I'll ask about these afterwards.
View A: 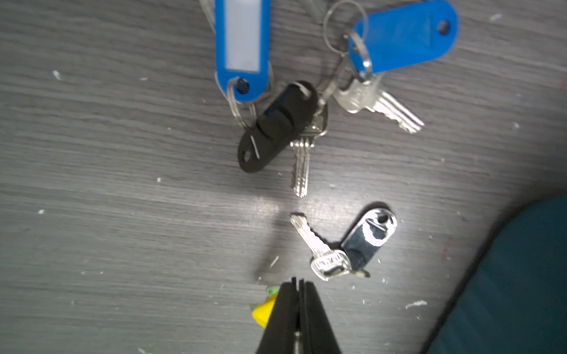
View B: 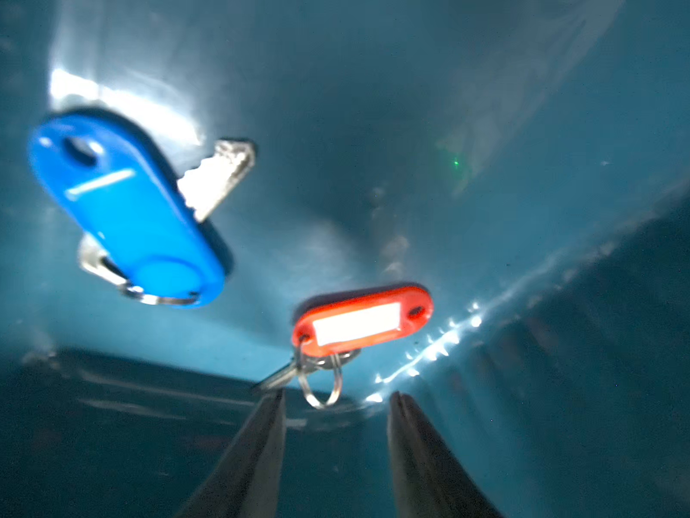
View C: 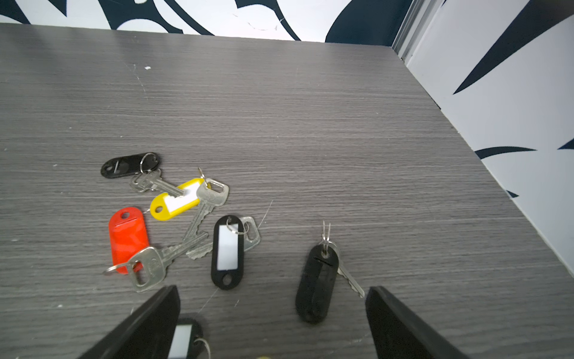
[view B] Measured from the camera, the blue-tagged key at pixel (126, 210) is 5.8 centimeters away.
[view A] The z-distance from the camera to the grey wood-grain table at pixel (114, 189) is 11.9 centimeters.
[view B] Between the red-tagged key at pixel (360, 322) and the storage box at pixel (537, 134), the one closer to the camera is the storage box.
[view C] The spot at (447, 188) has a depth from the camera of 20.7 centimeters.
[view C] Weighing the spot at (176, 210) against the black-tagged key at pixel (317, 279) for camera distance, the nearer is the black-tagged key at pixel (317, 279).
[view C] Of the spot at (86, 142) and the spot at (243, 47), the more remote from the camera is the spot at (243, 47).
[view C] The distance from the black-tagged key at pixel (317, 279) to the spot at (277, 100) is 20.8 centimeters.
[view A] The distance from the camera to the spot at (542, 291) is 9.9 centimeters.
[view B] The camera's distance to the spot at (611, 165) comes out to 7.9 centimeters.
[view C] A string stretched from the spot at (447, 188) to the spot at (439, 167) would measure 2.8 centimeters.
